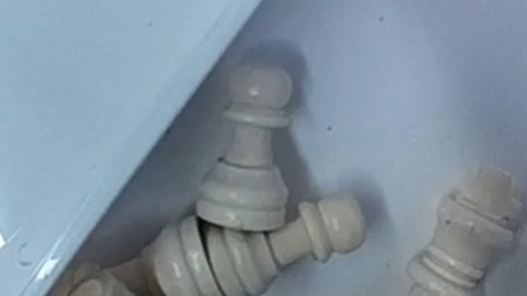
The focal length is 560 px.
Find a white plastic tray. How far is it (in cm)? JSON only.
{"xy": [514, 0], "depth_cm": 10.1}
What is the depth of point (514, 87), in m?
0.104
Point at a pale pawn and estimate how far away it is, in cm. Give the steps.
Location: (241, 190)
Edges: (239, 230), (257, 64)
Span in the image = √((257 - 239)² + (230 - 64)²) = 167 px
Actual span ≈ 2.8 cm
Depth = focal length × actual span / span in the image = 560 × 2.8 / 167 = 9.4 cm
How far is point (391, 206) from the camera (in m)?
0.106
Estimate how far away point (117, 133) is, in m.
0.102
